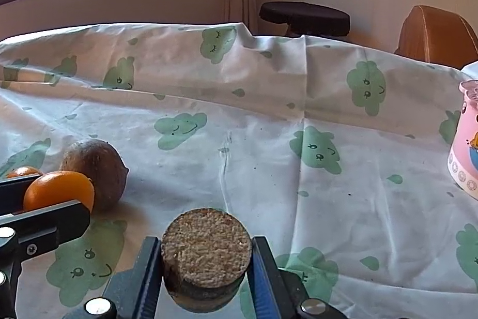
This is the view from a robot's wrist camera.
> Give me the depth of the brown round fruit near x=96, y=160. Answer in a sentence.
The image puts the brown round fruit near x=96, y=160 at a depth of 7.4 in.
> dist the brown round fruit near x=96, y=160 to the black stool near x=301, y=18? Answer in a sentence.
As the crow flies, the brown round fruit near x=96, y=160 to the black stool near x=301, y=18 is 73.6 in.
